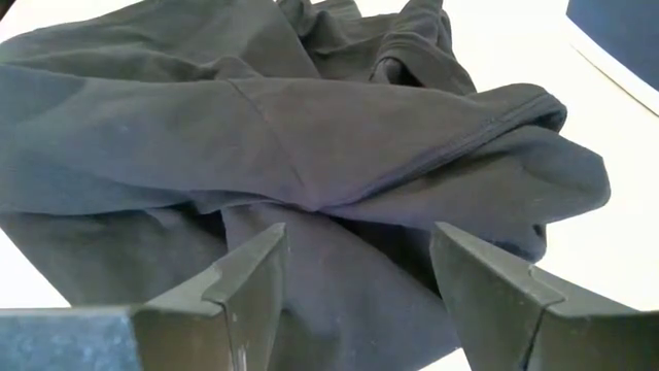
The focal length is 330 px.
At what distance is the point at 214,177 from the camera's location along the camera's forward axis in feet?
0.550

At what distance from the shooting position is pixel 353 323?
6.12 inches

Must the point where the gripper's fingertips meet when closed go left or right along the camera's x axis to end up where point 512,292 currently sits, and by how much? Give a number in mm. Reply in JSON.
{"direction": "right", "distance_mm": 26}

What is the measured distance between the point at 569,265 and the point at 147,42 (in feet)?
1.118

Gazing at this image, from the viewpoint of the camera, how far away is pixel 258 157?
168 mm

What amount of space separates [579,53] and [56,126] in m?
0.439

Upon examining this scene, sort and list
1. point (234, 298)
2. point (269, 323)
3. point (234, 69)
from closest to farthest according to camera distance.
1. point (234, 298)
2. point (269, 323)
3. point (234, 69)

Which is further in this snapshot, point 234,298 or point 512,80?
point 512,80

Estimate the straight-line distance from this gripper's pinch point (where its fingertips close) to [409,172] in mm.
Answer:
61

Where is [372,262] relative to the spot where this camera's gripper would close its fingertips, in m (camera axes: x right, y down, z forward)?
(0.010, 0.018, 0.055)

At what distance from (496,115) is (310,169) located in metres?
0.092

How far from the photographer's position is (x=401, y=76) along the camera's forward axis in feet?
0.790

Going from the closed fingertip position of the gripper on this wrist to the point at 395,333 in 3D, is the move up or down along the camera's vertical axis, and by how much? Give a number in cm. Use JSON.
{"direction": "down", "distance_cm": 4.9}

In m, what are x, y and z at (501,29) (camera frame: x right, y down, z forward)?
(0.186, -0.170, 0.360)

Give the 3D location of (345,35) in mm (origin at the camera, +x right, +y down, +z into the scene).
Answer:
(14, -138, 307)

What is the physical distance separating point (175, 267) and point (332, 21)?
0.247 meters

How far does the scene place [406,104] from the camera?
0.558 feet

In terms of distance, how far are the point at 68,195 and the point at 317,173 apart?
0.450 ft

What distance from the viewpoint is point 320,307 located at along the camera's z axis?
15.7cm

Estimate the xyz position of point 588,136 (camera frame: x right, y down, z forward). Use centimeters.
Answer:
(20.7, -4.0, 26.6)

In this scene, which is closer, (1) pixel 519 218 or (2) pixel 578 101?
(1) pixel 519 218

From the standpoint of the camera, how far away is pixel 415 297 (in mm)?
156

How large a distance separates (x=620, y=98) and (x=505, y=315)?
1.088ft

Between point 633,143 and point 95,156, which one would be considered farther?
point 633,143

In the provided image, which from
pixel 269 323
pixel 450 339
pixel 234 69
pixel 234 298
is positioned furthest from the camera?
pixel 234 69

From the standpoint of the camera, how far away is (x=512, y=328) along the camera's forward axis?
6.7 cm

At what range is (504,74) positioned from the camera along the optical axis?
1.027 feet
